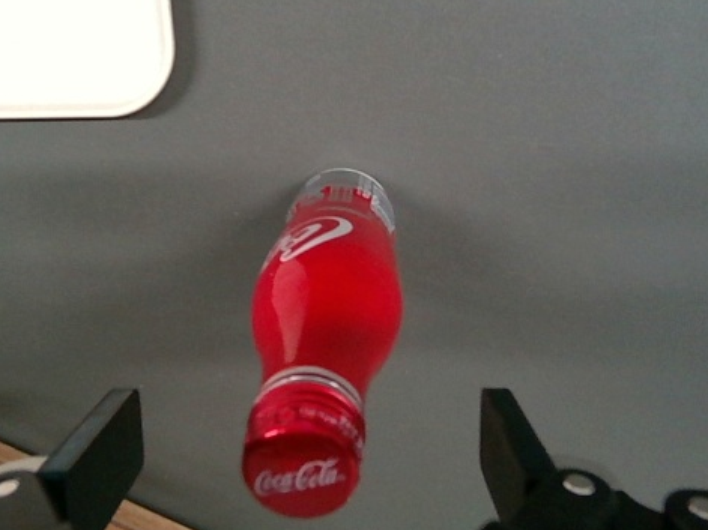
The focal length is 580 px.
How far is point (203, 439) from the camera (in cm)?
33.8
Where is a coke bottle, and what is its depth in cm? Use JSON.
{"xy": [322, 344], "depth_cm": 15.2}
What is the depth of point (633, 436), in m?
0.330
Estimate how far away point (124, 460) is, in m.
0.131
